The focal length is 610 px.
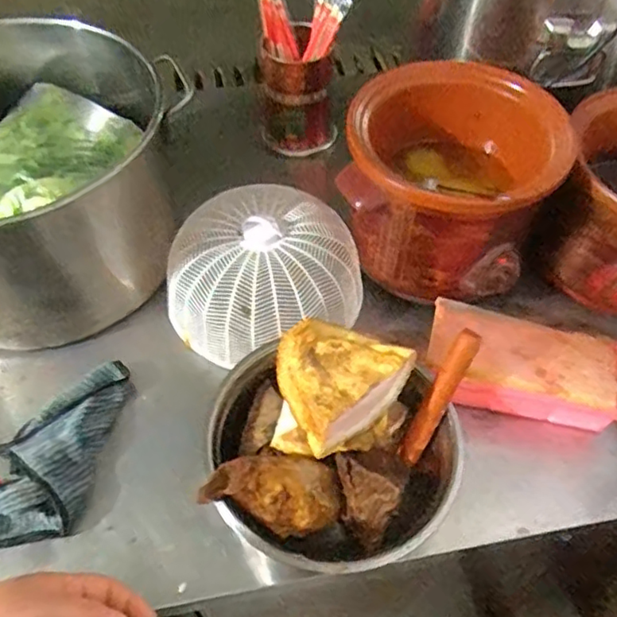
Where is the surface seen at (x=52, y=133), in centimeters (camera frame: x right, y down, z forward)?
(-28.4, -19.4, 68.0)

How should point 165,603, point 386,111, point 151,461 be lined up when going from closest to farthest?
point 165,603, point 151,461, point 386,111

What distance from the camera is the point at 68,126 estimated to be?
2.293 ft

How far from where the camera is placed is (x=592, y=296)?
73.0cm

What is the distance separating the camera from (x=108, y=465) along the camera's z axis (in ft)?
2.094

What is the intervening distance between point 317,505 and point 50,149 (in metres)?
0.472

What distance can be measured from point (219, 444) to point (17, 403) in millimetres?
247

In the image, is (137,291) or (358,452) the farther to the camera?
(137,291)

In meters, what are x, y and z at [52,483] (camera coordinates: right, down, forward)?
(-0.249, 0.170, 0.595)

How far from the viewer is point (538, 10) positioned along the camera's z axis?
0.708 metres

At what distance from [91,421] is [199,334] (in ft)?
0.494

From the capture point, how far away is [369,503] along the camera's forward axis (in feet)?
1.833

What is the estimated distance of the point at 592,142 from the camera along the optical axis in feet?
2.399

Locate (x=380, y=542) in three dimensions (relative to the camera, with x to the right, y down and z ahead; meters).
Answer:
(0.067, 0.219, 0.574)

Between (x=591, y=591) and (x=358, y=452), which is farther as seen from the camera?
(x=591, y=591)

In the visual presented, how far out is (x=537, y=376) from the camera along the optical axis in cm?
63.2

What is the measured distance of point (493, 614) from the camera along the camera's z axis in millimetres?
1238

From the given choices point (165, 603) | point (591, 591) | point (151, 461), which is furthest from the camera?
point (591, 591)

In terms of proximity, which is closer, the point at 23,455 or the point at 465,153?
the point at 23,455

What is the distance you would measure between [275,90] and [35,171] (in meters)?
0.343

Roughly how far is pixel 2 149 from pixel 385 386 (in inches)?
18.87

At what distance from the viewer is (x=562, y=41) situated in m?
0.676

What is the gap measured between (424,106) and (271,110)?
9.91 inches
